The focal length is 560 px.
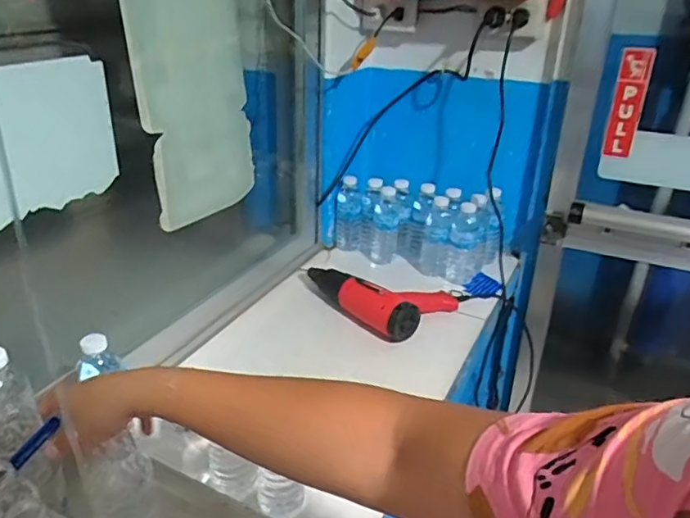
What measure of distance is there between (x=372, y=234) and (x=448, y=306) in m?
0.264

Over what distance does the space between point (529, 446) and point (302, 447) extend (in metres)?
0.165

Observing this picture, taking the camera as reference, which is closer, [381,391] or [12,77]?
[381,391]

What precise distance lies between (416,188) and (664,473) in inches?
45.08

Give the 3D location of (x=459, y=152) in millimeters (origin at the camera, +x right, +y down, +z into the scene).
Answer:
(256, -239, 1255)

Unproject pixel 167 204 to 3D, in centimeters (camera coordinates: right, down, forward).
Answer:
(-27.1, -8.3, 84.8)

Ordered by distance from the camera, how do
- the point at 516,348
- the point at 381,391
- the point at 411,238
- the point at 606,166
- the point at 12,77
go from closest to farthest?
the point at 381,391, the point at 12,77, the point at 606,166, the point at 411,238, the point at 516,348

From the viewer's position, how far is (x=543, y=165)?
1.153 metres

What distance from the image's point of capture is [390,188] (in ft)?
3.948

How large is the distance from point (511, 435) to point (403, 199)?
934 mm

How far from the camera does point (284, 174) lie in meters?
1.309

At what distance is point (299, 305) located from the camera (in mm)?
1098

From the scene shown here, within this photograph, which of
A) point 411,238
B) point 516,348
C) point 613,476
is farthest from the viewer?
point 516,348

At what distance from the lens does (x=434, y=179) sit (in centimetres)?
131.1

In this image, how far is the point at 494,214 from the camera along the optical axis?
1215 millimetres

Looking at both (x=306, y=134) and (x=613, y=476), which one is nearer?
(x=613, y=476)

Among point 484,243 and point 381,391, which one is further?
point 484,243

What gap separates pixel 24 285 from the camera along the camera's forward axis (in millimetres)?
935

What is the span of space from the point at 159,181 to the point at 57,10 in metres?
0.360

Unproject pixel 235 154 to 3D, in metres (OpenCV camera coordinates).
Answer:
(-0.187, -0.178, 0.948)

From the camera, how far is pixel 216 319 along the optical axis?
1074 mm

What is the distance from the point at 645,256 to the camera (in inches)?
44.64

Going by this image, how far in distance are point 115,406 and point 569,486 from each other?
13.50 inches
